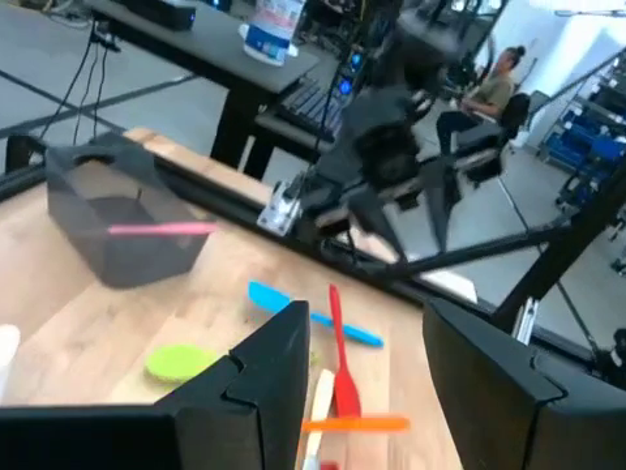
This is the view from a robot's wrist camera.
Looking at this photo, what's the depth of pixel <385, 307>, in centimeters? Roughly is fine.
It's 67 cm away.

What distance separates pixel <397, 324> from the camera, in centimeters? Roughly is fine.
I'd say 65 cm.

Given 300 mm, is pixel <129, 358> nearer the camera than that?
nope

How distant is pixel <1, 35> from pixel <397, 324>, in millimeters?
3845 mm

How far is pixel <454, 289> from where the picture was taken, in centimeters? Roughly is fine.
79 cm.

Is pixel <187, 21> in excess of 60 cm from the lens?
yep

